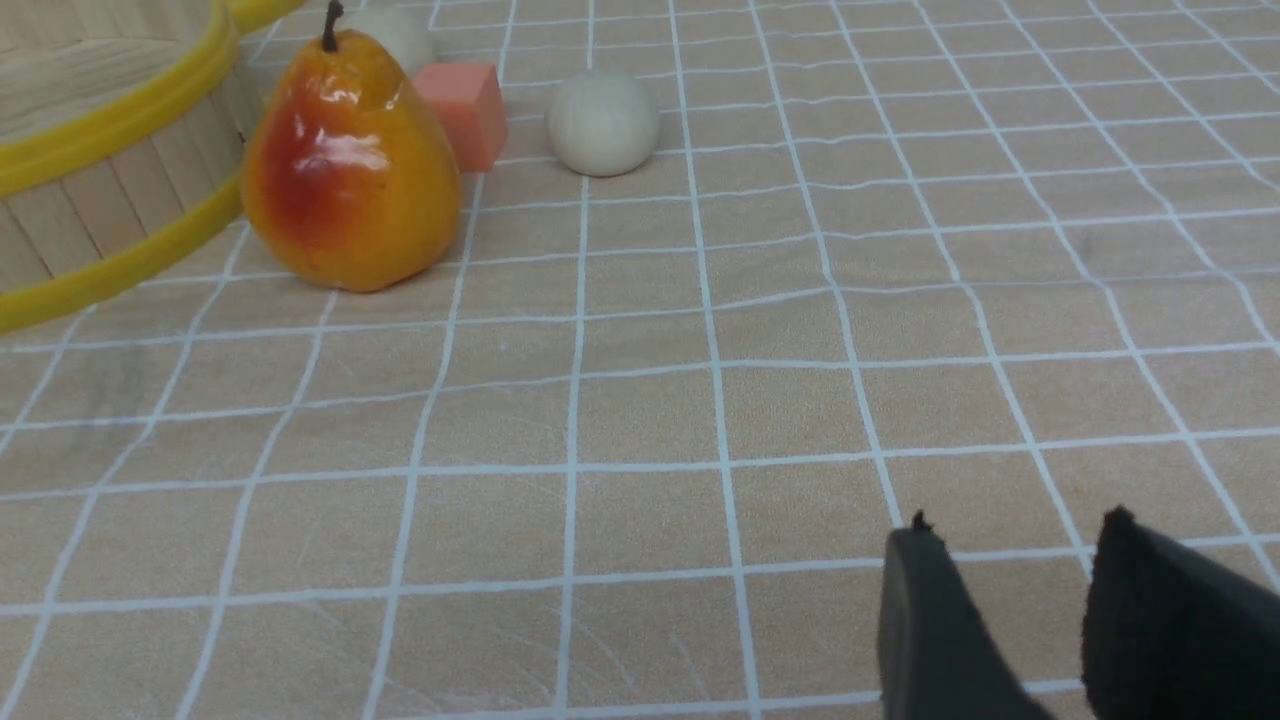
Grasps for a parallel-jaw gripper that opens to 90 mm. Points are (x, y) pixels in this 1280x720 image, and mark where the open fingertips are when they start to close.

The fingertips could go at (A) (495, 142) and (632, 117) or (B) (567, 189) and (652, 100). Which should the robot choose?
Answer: B

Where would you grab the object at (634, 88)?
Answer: [[526, 147], [683, 133]]

